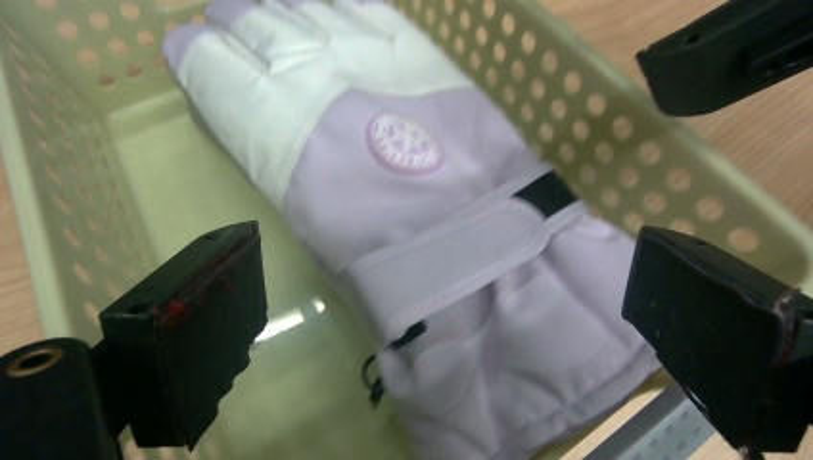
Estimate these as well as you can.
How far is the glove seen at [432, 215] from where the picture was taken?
About 145 millimeters
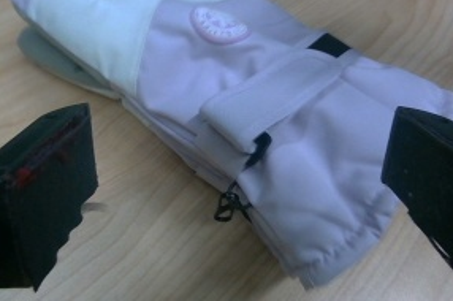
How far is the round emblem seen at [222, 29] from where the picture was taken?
About 168 millimeters
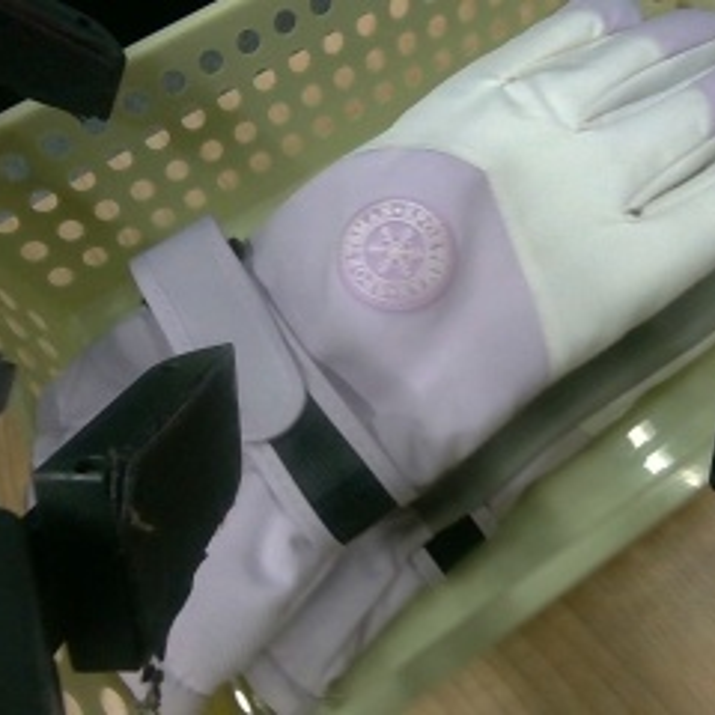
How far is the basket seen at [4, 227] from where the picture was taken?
About 223 millimeters
